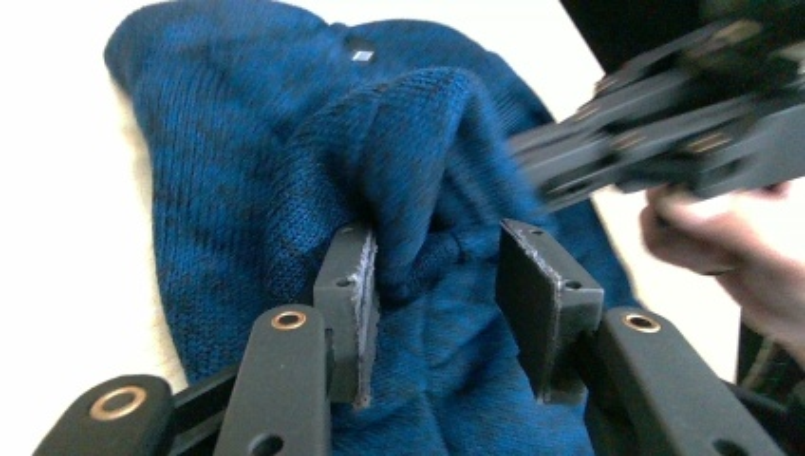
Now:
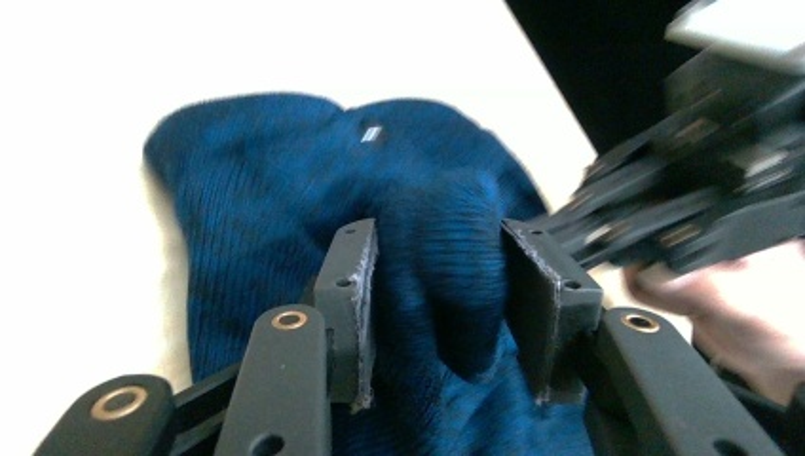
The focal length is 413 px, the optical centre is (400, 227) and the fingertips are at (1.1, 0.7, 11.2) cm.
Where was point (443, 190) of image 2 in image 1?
[472, 116]
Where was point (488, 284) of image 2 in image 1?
[524, 193]
